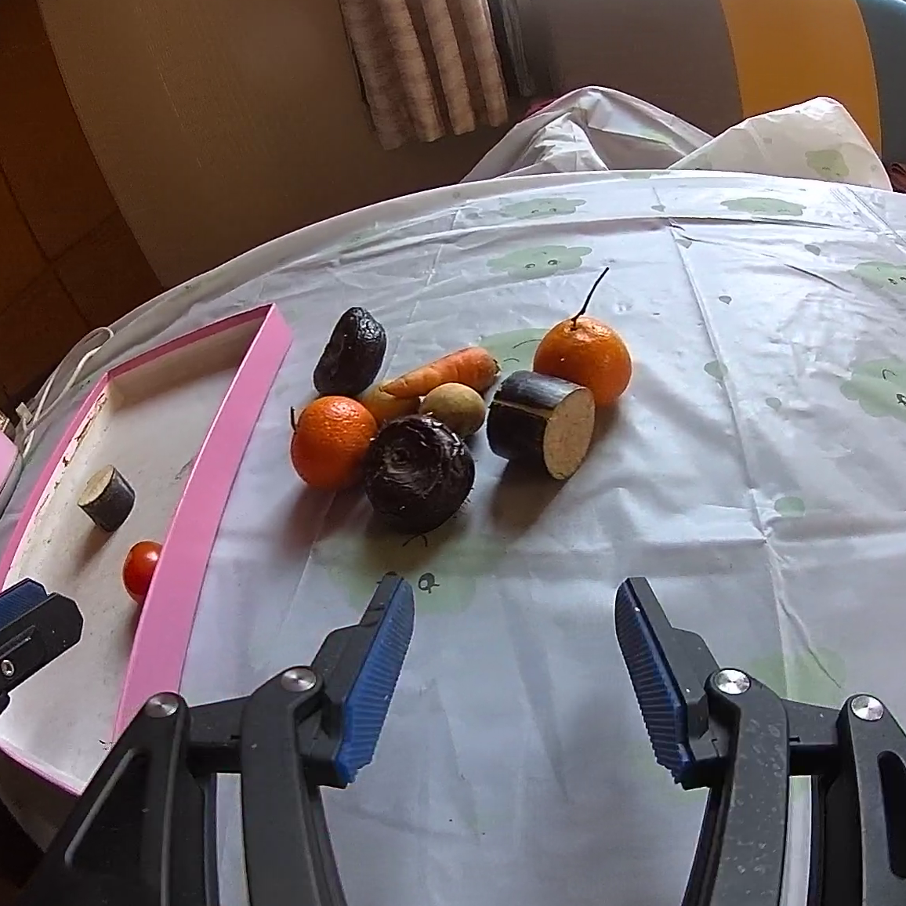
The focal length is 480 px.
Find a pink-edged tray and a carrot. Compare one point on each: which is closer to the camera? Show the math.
Pink-edged tray: pixel (174, 413), depth ≈ 27.0 cm
Carrot: pixel (470, 367), depth ≈ 21.0 cm
Comparison: 21.0 < 27.0
Closer: carrot
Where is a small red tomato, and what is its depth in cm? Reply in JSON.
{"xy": [144, 555], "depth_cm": 16.1}
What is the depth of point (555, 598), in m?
0.15
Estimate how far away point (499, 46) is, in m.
0.79
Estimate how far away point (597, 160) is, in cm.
50.8
